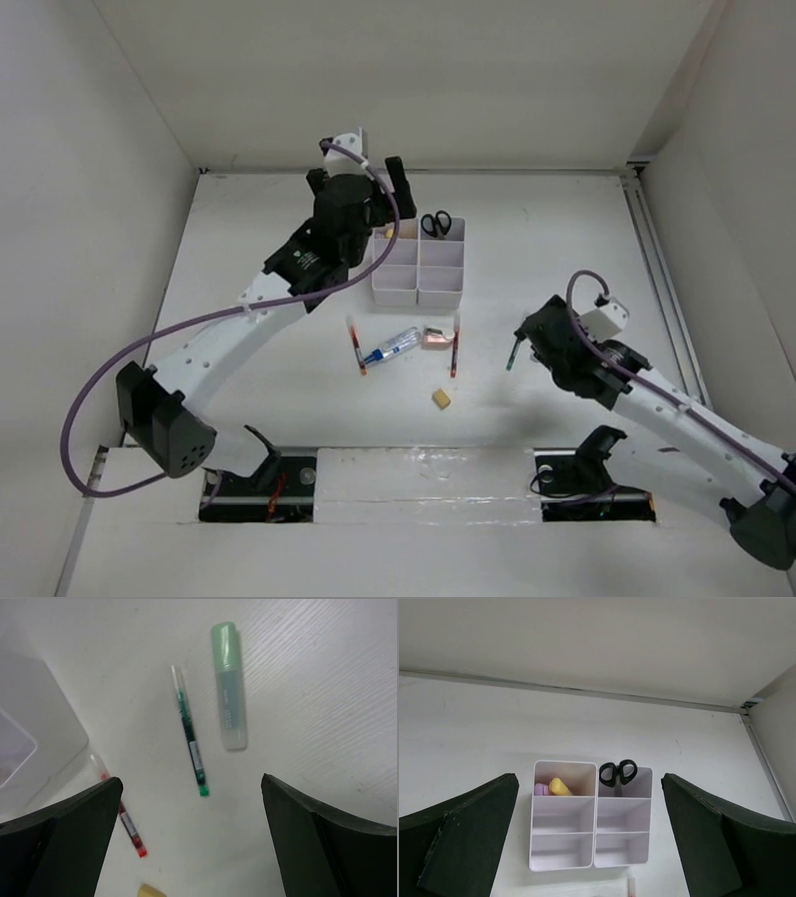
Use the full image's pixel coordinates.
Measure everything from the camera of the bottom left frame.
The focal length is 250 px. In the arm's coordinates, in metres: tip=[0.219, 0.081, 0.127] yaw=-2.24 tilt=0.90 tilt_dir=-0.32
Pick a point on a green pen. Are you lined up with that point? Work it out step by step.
Green pen: at (191, 741)
Where the gripper would land if lowered vertically: (236, 763)
Gap right in the picture ≈ -0.046 m
Gap up in the picture ≈ 0.023 m
Picture right, in the arm's axes = (cos(yaw), sin(yaw)) = (cos(-2.24), sin(-2.24)) = (-0.620, -0.784)
Picture up, in the arm's axes = (-sin(yaw), cos(yaw)) = (0.784, -0.620)
Move = gap right * picture right + gap up * picture up = -0.046 * (-0.620, -0.784) + 0.023 * (0.784, -0.620) = (0.047, 0.022) m
Target = tip + move = (0.219, 0.081) + (0.047, 0.022) = (0.266, 0.103) m
Length of the move = sqrt(0.047^2 + 0.022^2) = 0.052 m
Lined up (within 0.02 m)? 0.052 >= 0.02, so no
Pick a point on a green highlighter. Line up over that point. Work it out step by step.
Green highlighter: at (227, 686)
Where the gripper would land if lowered vertically: (236, 763)
Gap right in the picture ≈ -0.004 m
Gap up in the picture ≈ 0.075 m
Picture right, in the arm's axes = (cos(yaw), sin(yaw)) = (cos(-2.24), sin(-2.24)) = (-0.620, -0.784)
Picture up, in the arm's axes = (-sin(yaw), cos(yaw)) = (0.784, -0.620)
Move = gap right * picture right + gap up * picture up = -0.004 * (-0.620, -0.784) + 0.075 * (0.784, -0.620) = (0.061, -0.043) m
Target = tip + move = (0.219, 0.081) + (0.061, -0.043) = (0.280, 0.038) m
Length of the move = sqrt(0.061^2 + (-0.043)^2) = 0.075 m
Lined up before moving (within 0.02 m)? 0.075 >= 0.02, so no
